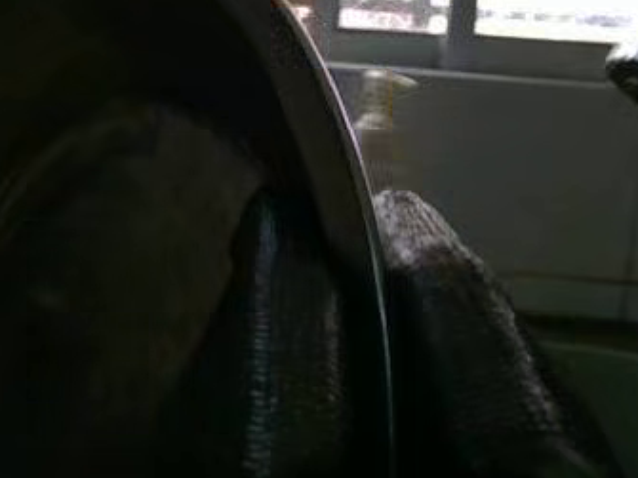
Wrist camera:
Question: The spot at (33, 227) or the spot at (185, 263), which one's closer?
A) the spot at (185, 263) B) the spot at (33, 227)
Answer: A

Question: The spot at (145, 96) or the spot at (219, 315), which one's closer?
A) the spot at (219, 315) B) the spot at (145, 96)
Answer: A

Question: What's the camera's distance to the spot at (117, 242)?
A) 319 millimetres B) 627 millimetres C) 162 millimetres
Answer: C

